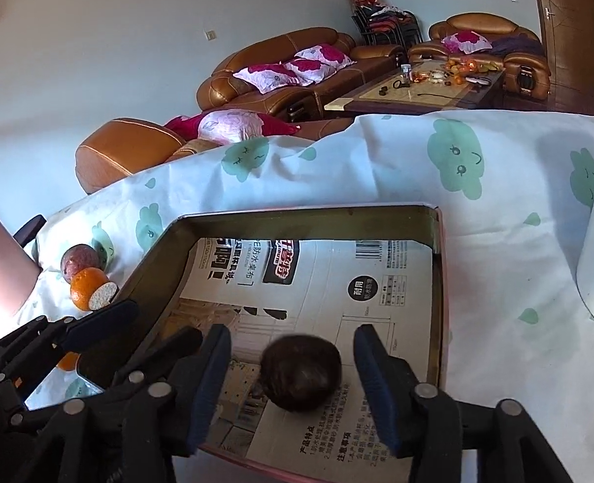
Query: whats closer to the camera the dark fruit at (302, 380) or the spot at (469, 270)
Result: The dark fruit at (302, 380)
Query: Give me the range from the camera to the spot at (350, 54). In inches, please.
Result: Approximately 113.4 in
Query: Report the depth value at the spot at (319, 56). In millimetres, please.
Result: Approximately 2489 mm
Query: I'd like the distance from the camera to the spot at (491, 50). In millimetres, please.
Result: Approximately 2155 mm
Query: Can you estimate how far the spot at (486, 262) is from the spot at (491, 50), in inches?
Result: Approximately 133.0 in
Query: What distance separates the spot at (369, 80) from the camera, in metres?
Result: Approximately 2.487 m
